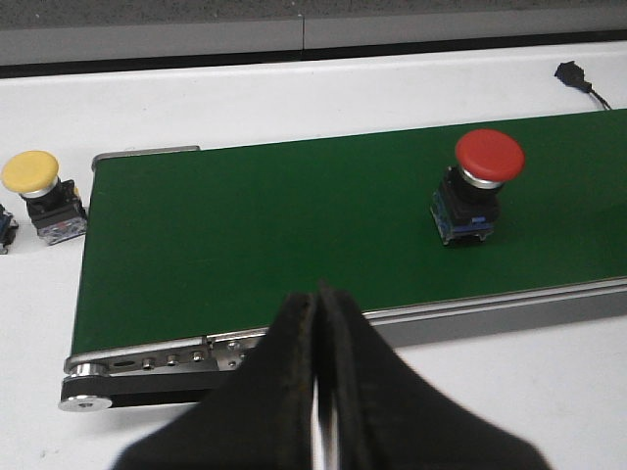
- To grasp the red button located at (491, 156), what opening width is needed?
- around 4 cm
